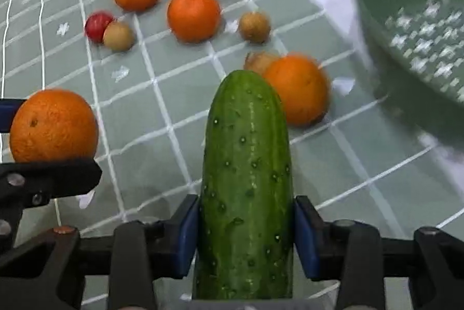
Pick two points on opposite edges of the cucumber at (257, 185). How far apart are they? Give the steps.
True span ~ 3.1 cm
Opposite edges: (201, 184), (292, 186)
Span in pixels = sqrt((292 - 201)**2 + (186 - 184)**2) = 91 px
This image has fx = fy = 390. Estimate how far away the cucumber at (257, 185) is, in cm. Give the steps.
Depth = focal length * true span / span in pixels = 390 * 3.1 / 91 = 13.3 cm
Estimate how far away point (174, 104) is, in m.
0.276
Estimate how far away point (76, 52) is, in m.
0.324
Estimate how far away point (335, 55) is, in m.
0.281
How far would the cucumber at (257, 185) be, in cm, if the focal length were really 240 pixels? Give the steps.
Depth = focal length * true span / span in pixels = 240 * 3.1 / 91 = 8.2 cm
